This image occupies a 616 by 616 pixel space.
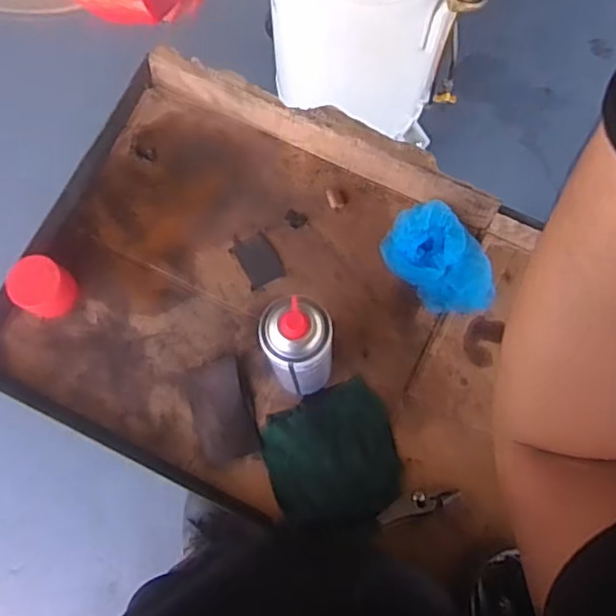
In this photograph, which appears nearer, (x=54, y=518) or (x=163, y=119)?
(x=163, y=119)

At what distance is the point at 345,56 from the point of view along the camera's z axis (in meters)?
1.369

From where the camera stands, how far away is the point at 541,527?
0.331 meters

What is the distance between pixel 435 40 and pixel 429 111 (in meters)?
0.382

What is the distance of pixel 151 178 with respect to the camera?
0.823 metres

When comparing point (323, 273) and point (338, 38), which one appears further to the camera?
point (338, 38)

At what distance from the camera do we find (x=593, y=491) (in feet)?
1.022

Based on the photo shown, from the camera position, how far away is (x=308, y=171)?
2.687ft

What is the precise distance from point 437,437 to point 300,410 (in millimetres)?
158

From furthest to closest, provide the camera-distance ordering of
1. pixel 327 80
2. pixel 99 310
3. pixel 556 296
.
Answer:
pixel 327 80 > pixel 99 310 > pixel 556 296

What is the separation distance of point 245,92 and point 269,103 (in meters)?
0.034

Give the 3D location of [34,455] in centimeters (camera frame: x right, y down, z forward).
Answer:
(-69.9, 37.6, 163.4)

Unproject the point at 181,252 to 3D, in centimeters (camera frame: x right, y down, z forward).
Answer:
(-15.8, -6.9, 79.8)

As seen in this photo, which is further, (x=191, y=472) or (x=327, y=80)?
(x=327, y=80)

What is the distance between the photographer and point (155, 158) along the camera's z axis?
828 millimetres

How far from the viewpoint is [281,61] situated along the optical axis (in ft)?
4.890

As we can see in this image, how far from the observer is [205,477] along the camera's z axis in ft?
2.382

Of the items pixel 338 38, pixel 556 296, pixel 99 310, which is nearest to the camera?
pixel 556 296

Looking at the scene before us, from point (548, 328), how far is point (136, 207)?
2.115 ft

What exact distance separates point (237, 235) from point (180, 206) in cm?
8.5

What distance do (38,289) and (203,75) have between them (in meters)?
0.330

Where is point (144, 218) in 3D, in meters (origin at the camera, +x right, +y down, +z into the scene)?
(-0.208, -0.114, 0.813)

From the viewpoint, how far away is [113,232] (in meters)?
0.809
